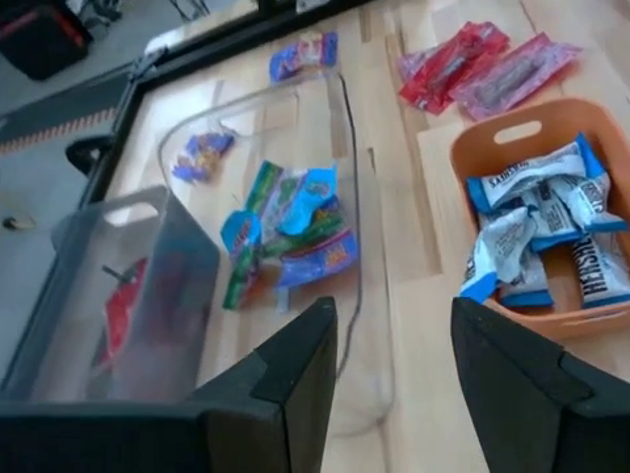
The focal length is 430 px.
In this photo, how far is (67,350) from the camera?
0.435 m

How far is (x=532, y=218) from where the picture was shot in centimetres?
26.3

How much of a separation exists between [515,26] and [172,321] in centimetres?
43.1

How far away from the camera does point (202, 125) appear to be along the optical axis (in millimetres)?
572

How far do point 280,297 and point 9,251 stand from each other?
261.9cm

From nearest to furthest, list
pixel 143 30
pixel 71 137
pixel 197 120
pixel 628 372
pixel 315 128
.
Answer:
pixel 628 372, pixel 315 128, pixel 197 120, pixel 71 137, pixel 143 30

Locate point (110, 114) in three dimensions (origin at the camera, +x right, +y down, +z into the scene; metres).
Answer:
(-1.306, -0.783, 2.873)

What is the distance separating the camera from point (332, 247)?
13.60 inches

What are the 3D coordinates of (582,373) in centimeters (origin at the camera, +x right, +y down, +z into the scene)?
(4.2, 2.2, 6.3)

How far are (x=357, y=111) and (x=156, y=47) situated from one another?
1.577ft

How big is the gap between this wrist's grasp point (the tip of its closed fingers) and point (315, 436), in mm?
39

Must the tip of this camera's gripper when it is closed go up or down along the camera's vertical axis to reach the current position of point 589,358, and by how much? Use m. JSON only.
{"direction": "down", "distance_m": 0.052}

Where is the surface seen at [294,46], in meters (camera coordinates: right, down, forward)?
(-0.026, -0.254, 0.575)

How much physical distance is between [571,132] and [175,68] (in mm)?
577

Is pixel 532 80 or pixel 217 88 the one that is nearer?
pixel 532 80

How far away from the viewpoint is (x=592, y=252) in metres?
0.247

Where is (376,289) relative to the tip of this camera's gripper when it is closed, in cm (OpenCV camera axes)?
(2.7, 2.1, 21.8)

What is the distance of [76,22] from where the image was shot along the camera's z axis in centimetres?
373.8

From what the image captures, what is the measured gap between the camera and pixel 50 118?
10.732ft

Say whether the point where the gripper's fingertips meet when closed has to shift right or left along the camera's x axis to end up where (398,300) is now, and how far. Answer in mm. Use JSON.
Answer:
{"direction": "right", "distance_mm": 42}

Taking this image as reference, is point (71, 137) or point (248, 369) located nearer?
point (248, 369)

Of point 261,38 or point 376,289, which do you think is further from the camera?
point 261,38

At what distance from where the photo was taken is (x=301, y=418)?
0.068m

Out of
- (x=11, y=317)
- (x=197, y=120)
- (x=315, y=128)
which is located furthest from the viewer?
(x=11, y=317)

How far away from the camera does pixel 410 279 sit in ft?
1.043

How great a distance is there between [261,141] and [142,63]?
0.354 meters

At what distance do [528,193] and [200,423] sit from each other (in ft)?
0.996
